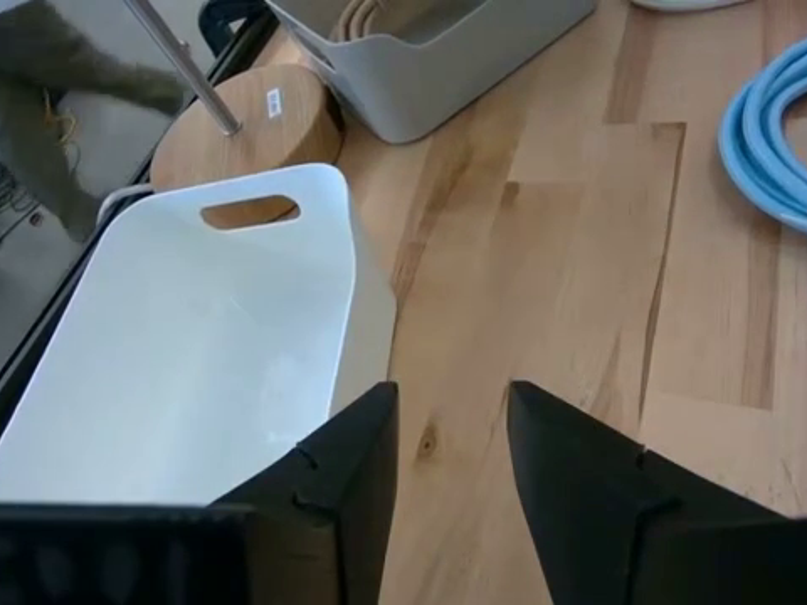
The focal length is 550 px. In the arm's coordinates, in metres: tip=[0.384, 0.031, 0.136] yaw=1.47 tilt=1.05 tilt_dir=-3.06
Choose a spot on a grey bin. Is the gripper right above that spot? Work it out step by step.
Grey bin: at (404, 81)
Where the gripper would land: (527, 561)
Offset right in the image ≈ -0.027 m
Offset up in the image ≈ 0.254 m
Image right, in the arm's axes = (cos(yaw), sin(yaw)) = (cos(1.47), sin(1.47)) = (0.101, 0.995)
Image up, in the arm's axes = (-sin(yaw), cos(yaw)) = (-0.995, 0.101)
Move = offset right · image right + offset up · image up = -0.027 · (0.101, 0.995) + 0.254 · (-0.995, 0.101) = (-0.255, -0.001) m
Goal = tip + move = (0.384, 0.031) + (-0.255, -0.001) = (0.129, 0.030) m
Length of the move = √((-0.255)² + (-0.001)²) = 0.255 m
Lined up (within 0.02 m)? 0.255 ≥ 0.02, so no
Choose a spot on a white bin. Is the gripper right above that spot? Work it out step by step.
White bin: at (221, 338)
Where the gripper would land: (527, 561)
Offset right in the image ≈ -0.156 m
Offset up in the image ≈ 0.131 m
Image right, in the arm's axes = (cos(yaw), sin(yaw)) = (cos(1.47), sin(1.47)) = (0.101, 0.995)
Image up, in the arm's axes = (-sin(yaw), cos(yaw)) = (-0.995, 0.101)
Move = offset right · image right + offset up · image up = -0.156 · (0.101, 0.995) + 0.131 · (-0.995, 0.101) = (-0.146, -0.142) m
Goal = tip + move = (0.384, 0.031) + (-0.146, -0.142) = (0.238, -0.111) m
Length of the move = √((-0.146)² + (-0.142)²) = 0.204 m
Lined up (within 0.02 m)? 0.204 ≥ 0.02, so no
